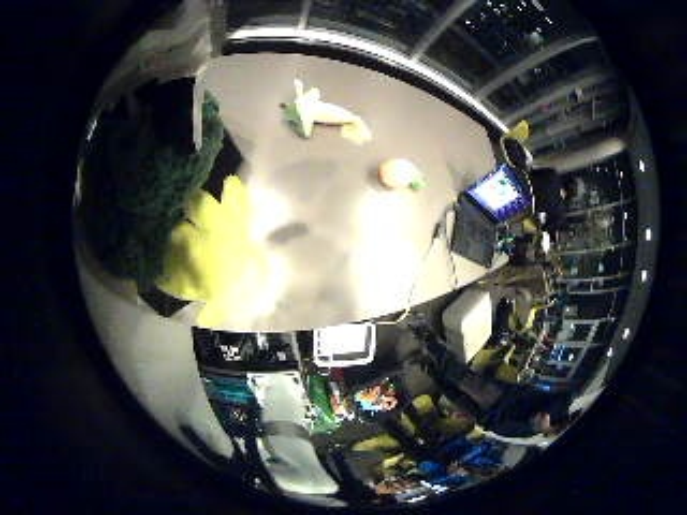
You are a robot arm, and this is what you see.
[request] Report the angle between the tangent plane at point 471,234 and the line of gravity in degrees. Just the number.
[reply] 90
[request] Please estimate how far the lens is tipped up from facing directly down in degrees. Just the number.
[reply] 16
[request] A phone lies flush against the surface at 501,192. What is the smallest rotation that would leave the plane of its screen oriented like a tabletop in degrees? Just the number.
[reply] 68
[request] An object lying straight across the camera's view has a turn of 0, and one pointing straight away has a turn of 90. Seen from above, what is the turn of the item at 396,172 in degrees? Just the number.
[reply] 9
